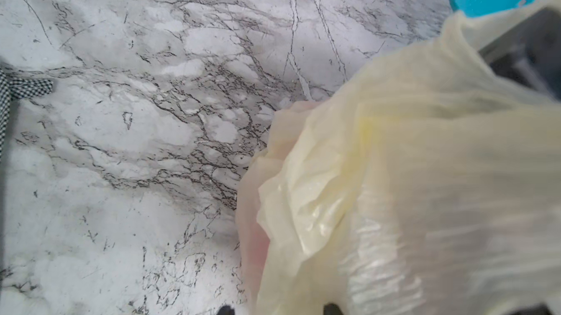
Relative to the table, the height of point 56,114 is 0cm.
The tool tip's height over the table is 13cm.
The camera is 24cm above the table.
